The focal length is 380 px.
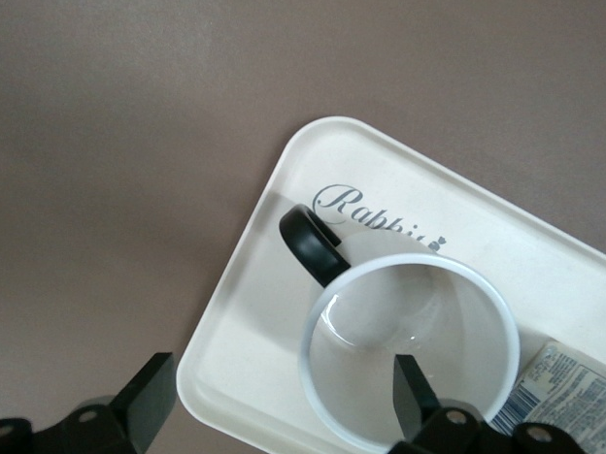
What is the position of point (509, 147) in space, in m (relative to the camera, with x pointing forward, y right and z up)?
(0.229, 0.127, 0.049)

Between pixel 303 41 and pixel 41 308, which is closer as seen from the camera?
pixel 303 41

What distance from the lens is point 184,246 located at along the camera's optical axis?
0.794ft

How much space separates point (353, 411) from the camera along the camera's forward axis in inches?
7.09

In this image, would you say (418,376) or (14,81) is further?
(14,81)

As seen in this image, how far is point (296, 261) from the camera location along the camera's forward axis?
23.8cm

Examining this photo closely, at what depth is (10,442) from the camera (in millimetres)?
94

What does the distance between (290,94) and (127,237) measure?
0.448 ft

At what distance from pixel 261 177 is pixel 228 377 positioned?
136mm

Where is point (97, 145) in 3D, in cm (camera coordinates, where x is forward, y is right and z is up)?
(23.3, -12.7, 5.1)

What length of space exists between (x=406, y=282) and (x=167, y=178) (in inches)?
6.44

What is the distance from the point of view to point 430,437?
9.4 centimetres

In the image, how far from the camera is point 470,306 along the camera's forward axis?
19.3cm

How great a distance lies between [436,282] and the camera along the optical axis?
0.23 metres

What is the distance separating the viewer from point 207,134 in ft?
0.76

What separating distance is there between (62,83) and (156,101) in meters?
0.06

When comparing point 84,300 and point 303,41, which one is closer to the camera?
point 303,41

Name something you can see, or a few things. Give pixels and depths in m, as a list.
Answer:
- black loop handle (310, 241): 0.169 m
- milk (567, 398): 0.213 m
